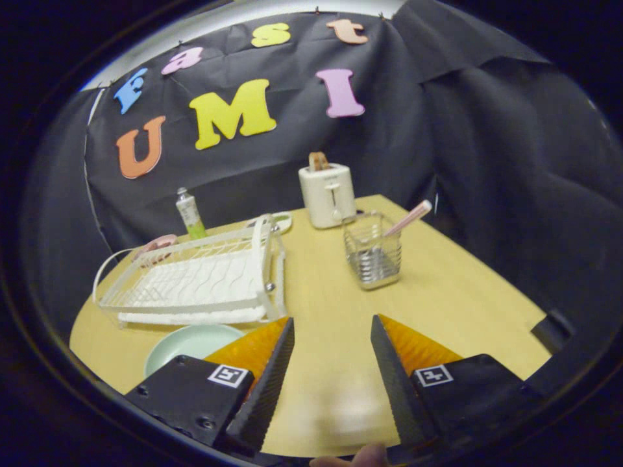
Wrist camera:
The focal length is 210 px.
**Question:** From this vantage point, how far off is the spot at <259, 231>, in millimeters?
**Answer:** 292mm

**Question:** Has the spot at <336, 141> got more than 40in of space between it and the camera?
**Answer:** No

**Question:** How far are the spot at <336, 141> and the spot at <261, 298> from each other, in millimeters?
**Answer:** 723mm

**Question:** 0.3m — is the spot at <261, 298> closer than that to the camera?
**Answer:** Yes

